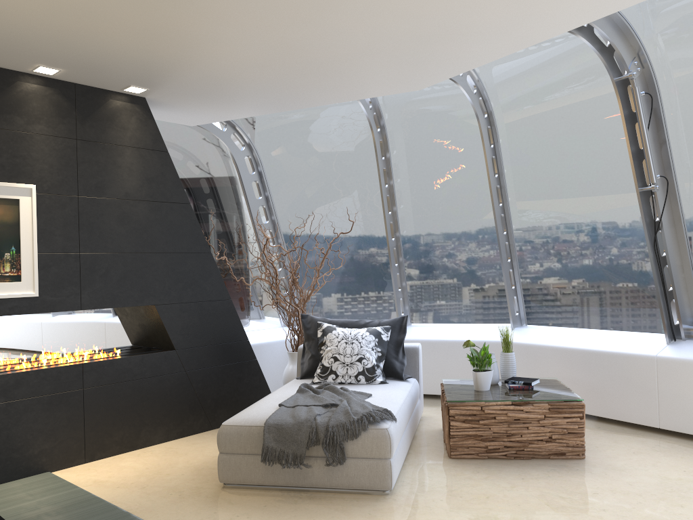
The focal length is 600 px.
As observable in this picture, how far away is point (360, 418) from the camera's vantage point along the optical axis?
3.76 m

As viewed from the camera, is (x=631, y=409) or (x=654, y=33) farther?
(x=631, y=409)

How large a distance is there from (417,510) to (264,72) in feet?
10.5

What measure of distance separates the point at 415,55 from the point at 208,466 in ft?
10.9

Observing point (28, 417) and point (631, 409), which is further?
point (631, 409)

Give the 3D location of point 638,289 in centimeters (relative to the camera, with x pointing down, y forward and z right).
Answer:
(26, 530, 258)

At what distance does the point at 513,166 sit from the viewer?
19.5ft

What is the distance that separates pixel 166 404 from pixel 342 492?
6.58ft

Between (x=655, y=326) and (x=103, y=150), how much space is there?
16.0 ft

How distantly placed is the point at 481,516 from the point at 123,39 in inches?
141

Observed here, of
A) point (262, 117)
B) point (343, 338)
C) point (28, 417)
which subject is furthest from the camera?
point (262, 117)

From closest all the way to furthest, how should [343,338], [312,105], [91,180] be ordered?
1. [91,180]
2. [343,338]
3. [312,105]

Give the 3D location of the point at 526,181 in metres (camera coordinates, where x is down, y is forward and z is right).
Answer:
(-0.77, 5.88, 1.77)

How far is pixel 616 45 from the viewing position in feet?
14.5

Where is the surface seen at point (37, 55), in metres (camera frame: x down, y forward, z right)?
(-1.37, 4.02, -2.07)

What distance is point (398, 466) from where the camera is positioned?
3.91 metres

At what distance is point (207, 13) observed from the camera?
3.46 meters

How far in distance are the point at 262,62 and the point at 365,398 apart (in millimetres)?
2528

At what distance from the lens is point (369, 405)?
160 inches

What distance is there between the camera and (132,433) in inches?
190

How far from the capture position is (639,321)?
5382 millimetres

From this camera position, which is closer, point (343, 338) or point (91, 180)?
point (91, 180)

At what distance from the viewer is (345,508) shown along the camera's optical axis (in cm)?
352
